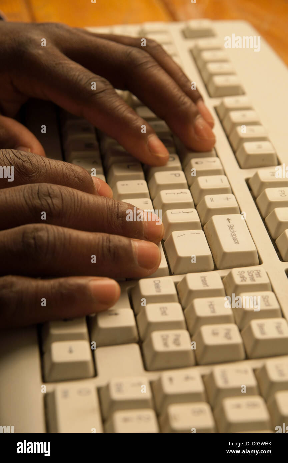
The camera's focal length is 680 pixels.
- what is distance of the keyboard key at x=74, y=409 to the camera
[cm] Tell me briefly.
- The keyboard key at x=74, y=409 lies at roughly 22.4 centimetres from the camera.
- Estimate depth: the beige key at x=230, y=241. [cm] Tell me briefly.
- Looking through the camera, the beige key at x=230, y=241 is about 26.4 centimetres away.
- Is it the case that point x=194, y=128 lies farther from the camera than point x=21, y=356?
- yes
- From where this photo was taken, how far away is point x=169, y=238? [cm] Tell me briefly.
- Point x=169, y=238 sits 26.8 centimetres from the camera.
- Give me the range from the camera to point x=114, y=357. [cm] Tell me briefly.
- The distance from the camera to point x=114, y=357 is 23.8 centimetres.
